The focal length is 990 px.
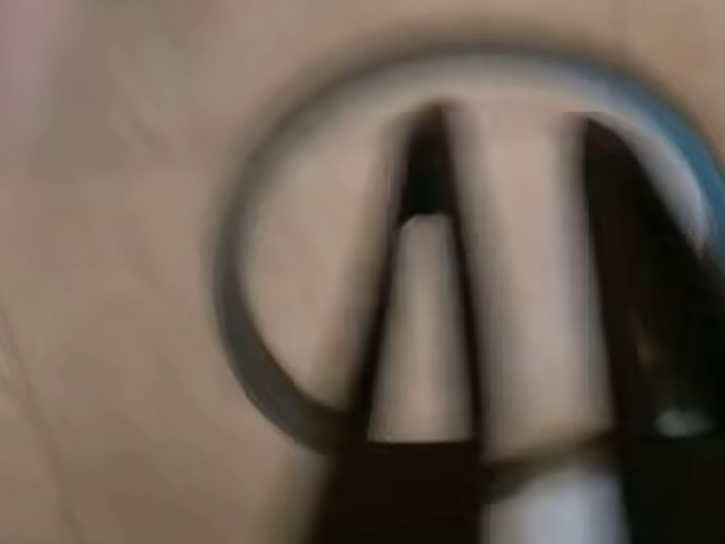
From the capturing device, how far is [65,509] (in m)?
0.57

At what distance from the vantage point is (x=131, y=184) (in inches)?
18.18

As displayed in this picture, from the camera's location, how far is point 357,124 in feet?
1.45

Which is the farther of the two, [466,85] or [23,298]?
[23,298]

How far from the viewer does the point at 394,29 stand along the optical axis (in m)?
0.42

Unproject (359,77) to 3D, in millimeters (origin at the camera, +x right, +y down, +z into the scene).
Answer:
(-1, -85, 425)

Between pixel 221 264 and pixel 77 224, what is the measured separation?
0.07 meters

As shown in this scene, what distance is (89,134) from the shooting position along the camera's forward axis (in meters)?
0.45

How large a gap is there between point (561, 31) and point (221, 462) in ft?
0.97

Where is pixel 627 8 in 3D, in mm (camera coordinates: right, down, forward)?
(114, -113, 407)

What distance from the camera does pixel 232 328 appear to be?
501 millimetres

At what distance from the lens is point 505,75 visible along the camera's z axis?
16.84 inches

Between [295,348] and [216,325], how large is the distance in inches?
1.61

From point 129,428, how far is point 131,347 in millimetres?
54

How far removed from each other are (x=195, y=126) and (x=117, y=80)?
0.04 meters

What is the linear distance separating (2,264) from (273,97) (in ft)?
0.52

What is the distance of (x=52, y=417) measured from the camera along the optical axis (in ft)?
1.77

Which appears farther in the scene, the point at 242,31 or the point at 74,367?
the point at 74,367

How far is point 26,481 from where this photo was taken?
1.852 ft

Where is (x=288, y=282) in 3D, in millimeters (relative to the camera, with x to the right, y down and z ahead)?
(-35, 4, 490)
